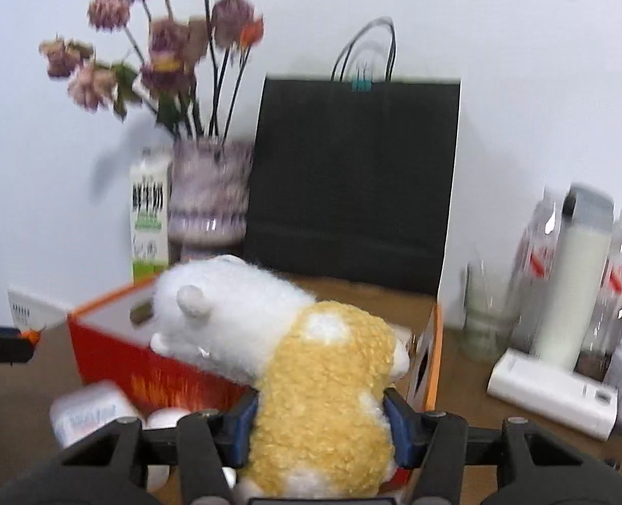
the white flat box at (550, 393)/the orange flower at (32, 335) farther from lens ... The white flat box
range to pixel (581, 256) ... 0.33 metres
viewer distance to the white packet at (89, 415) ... 0.21 metres
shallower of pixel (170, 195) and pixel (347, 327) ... Pixel (347, 327)
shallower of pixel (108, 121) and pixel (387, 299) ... Pixel (387, 299)
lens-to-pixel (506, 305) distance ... 0.40 metres
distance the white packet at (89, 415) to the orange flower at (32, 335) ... 0.07 metres
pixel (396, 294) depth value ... 0.43 metres
